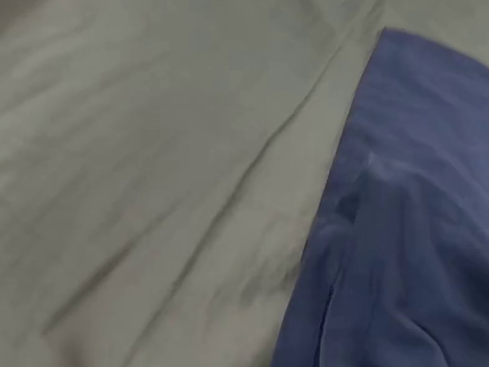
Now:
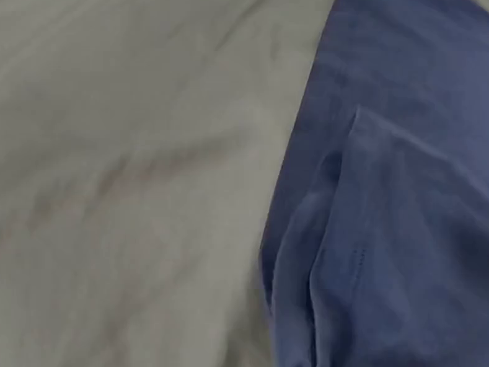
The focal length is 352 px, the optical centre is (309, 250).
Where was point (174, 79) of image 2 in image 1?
[129, 360]
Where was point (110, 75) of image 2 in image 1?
[52, 345]
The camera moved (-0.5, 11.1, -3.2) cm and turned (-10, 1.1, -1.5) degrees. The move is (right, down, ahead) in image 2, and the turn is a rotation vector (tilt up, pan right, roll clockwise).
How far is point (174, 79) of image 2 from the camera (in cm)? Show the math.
Same point in image 1: (129, 360)
Lens distortion: too large to triangulate
Depth ≈ 16.4 cm
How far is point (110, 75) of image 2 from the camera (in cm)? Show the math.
Same point in image 1: (52, 345)
Lens distortion: too large to triangulate
Depth ≈ 15.7 cm
